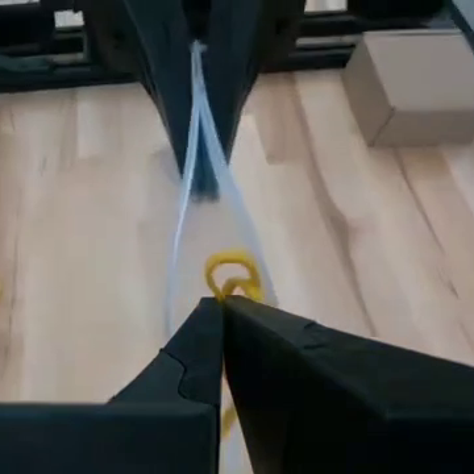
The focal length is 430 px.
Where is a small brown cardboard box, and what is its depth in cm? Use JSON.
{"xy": [421, 94], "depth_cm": 38.4}
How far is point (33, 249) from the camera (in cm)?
35.8
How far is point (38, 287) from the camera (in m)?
0.34
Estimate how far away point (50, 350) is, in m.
0.32
